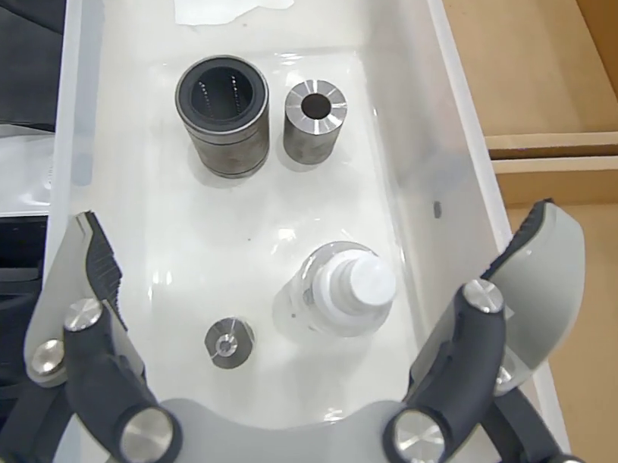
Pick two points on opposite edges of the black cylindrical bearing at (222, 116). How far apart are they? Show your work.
True size: about 4.6 cm
Opposite edges: (181, 117), (267, 115)
Size in the image = sqrt((267 - 181)^2 + (117 - 115)^2) = 86 px
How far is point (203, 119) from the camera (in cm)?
19.5
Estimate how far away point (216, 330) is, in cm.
19.4
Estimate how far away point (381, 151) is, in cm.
27.1
